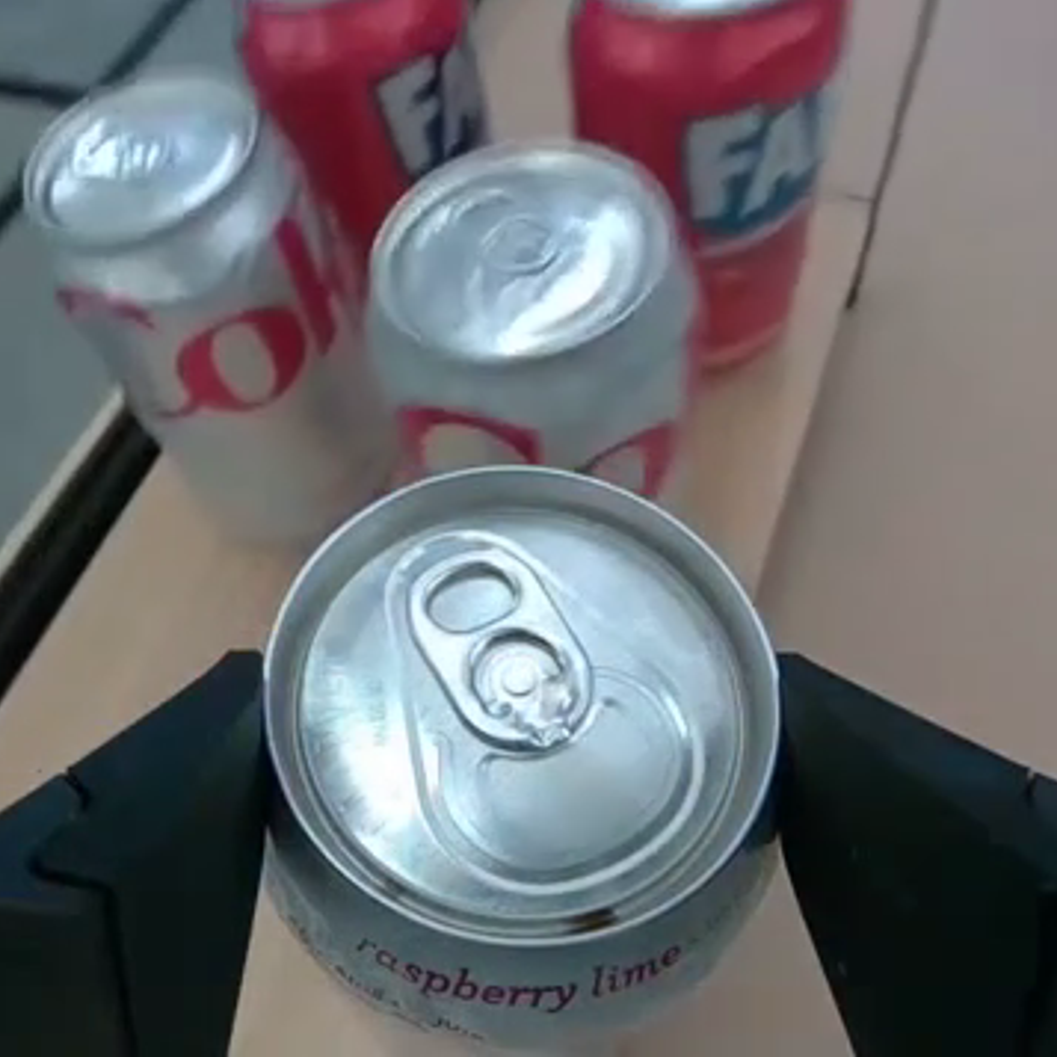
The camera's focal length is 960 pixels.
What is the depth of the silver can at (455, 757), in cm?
9.2
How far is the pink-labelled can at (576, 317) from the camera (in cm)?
17.7
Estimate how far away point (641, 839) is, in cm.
8.7
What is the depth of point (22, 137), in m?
2.019
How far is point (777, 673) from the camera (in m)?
0.099
